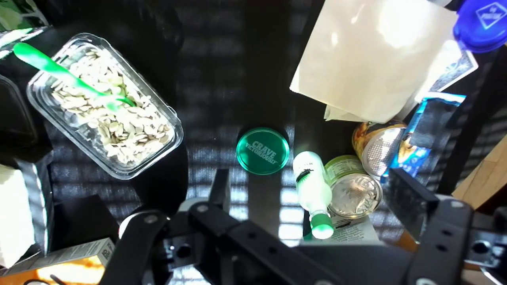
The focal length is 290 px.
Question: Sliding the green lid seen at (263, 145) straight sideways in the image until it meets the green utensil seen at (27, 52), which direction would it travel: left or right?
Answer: Left.

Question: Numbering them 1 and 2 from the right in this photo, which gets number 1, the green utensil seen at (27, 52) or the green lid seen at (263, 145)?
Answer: The green lid.

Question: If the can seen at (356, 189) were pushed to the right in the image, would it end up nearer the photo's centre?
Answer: No.

